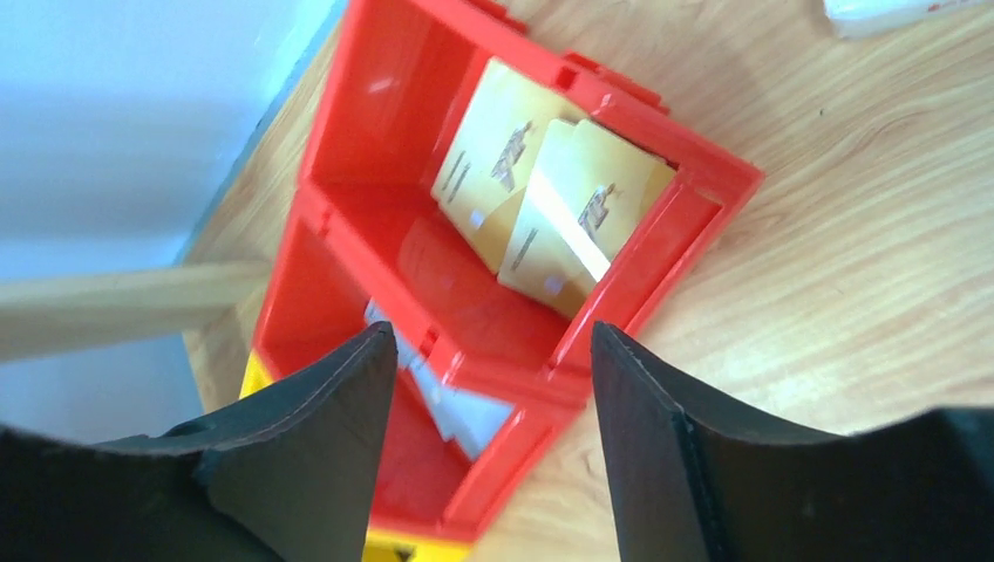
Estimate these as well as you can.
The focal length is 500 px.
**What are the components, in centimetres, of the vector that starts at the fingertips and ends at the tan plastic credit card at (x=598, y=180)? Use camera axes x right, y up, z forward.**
(5.3, 6.2, 7.5)

